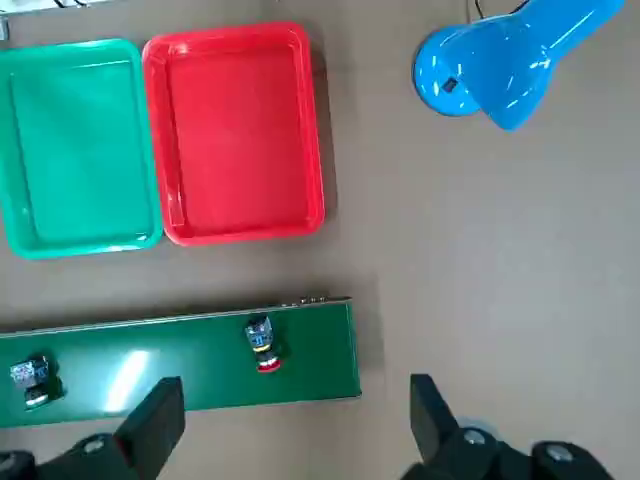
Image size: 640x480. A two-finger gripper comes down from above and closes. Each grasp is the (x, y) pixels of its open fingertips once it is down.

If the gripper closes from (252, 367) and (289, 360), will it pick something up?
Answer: Yes

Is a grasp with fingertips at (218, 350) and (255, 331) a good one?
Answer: No

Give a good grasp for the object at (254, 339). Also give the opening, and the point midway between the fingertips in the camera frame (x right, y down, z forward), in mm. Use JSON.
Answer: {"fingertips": [[249, 346], [281, 338]], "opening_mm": 51, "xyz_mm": [-86, 155, 595]}

